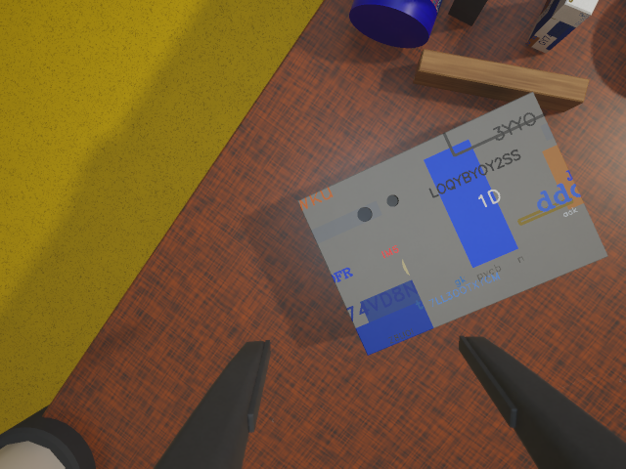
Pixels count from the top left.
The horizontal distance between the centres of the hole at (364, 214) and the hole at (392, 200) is 0.02 meters.
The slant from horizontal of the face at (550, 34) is 90 deg.
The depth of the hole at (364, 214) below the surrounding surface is 0.01 meters.
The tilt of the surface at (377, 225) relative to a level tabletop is 0 deg.
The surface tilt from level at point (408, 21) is 90 deg.
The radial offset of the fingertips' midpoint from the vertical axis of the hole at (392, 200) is 0.05 meters.
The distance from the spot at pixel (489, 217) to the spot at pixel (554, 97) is 0.10 meters.
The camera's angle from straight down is 6 deg.
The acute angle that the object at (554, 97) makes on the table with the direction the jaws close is 14 deg.
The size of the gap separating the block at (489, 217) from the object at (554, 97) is 0.01 meters.
